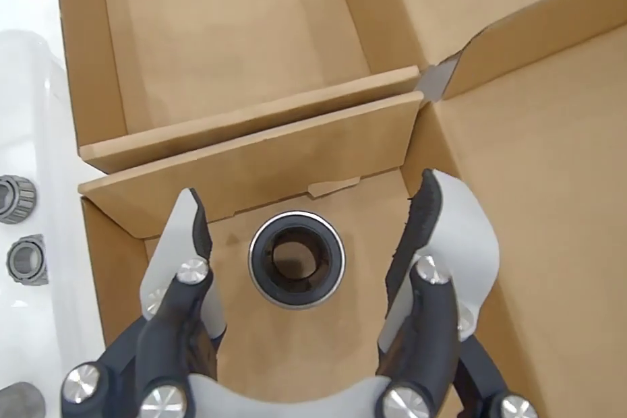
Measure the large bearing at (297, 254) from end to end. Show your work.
Real size: about 5.0 cm
Opposite edges: (297, 211), (297, 308)
Size in the image = 308 - 211 = 97 px
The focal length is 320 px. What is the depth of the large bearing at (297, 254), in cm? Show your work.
Distance from the camera = focal length * real size / size in the image = 320 * 5.0 / 97 = 16.5 cm
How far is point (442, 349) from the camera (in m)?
0.069
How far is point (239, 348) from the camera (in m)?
0.226
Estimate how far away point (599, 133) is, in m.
0.140
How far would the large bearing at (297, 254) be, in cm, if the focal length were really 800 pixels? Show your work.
Distance from the camera = focal length * real size / size in the image = 800 * 5.0 / 97 = 41.2 cm
